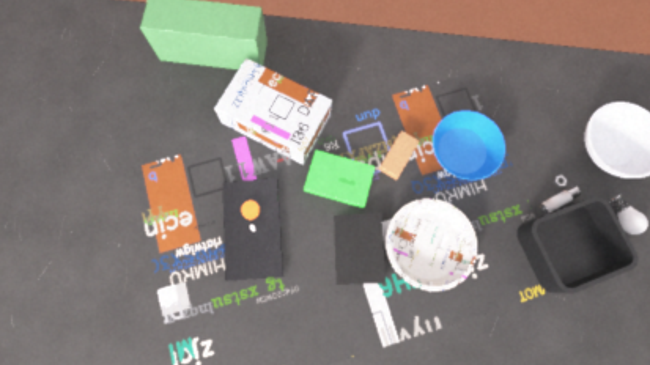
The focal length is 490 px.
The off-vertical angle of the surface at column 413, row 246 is 90 deg.
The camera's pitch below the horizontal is 77 deg.
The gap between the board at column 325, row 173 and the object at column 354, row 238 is 0.9 cm.
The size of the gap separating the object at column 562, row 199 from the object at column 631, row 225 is 3.3 cm.
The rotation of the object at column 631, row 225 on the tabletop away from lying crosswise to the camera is 59 deg.
